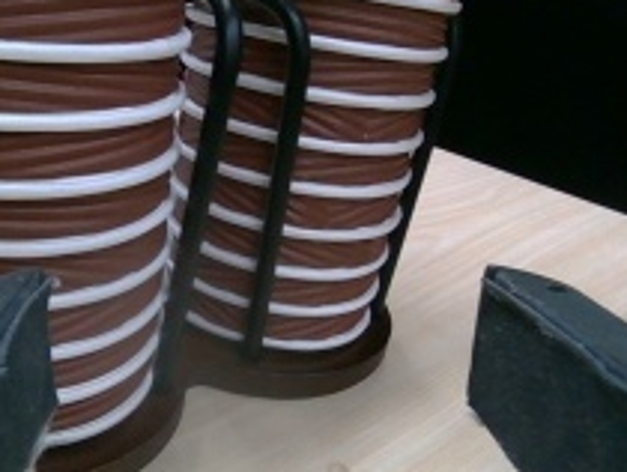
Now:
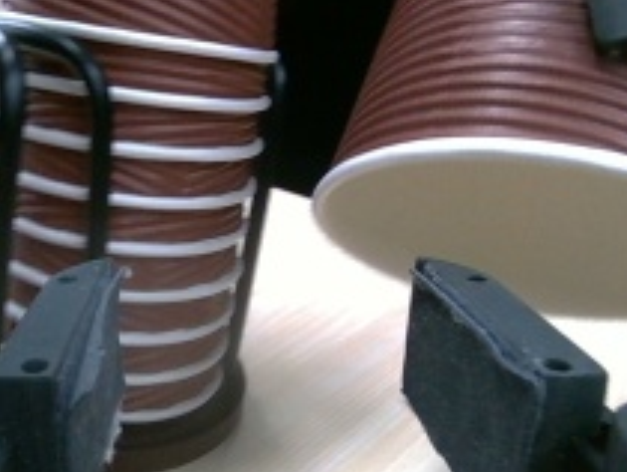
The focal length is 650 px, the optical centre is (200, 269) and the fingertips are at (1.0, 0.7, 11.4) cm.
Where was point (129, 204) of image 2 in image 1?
[313, 147]
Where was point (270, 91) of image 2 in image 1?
[448, 43]
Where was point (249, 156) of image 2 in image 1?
[424, 106]
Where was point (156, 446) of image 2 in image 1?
[313, 373]
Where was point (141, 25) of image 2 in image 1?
out of view
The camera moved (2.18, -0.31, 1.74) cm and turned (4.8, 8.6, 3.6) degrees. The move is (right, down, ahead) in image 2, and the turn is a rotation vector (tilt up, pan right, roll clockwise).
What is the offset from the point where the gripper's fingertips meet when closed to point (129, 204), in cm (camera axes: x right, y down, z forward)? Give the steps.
Match in image 1: (313, 147)
Lens distortion: small
Corrected for the turn = (313, 147) rotated by (-4.8, -8.6, -3.6) degrees = (208, 200)
Parallax in x = 208 - 129 = 79 px
Pixels from centre = 208 - 200 = 8 px
Depth = (focal length * move right - pixels from centre * move ahead) / parallax = (650 * 2.18 - 8 * 1.74) / 79 = (1417 - 13.92) / 79 = 1403.08 / 79 = 17.8 cm
Right of the camera = (x - centre x) * depth / focal length = (129 - 200) * 17.8 / 650 = -1.9 cm
Down from the camera = (y - centre y) * depth / focal length = (204 - 269) * 17.8 / 650 = -1.8 cm
Offset = (right, down, depth) - fingertips = (-1.9, -1.8, 17.8) - (1.0, 0.7, 11.4) = (-2.9, -2.5, 6.4) cm
Between the fingers? no
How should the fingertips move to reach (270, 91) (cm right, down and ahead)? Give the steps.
Match in image 1: (448, 43)
Lens distortion: small
Corrected for the turn = (448, 43) rotated by (-4.8, -8.6, -3.6) degrees = (325, 99)
Parallax in x = 325 - 270 = 55 px
Pixels from centre = 325 - 200 = 125 px
Depth = (focal length * move right - pixels from centre * move ahead) / parallax = (650 * 2.18 - 125 * 1.74) / 55 = (1417 - 217.5) / 55 = 1199.5 / 55 = 21.8 cm
Right of the camera = (x - centre x) * depth / focal length = (270 - 200) * 21.8 / 650 = 2.3 cm
Down from the camera = (y - centre y) * depth / focal length = (91 - 269) * 21.8 / 650 = -6.0 cm
Offset = (right, down, depth) - fingertips = (2.3, -6.0, 21.8) - (1.0, 0.7, 11.4) = (1.3, -6.7, 10.4) cm
Between the fingers? no
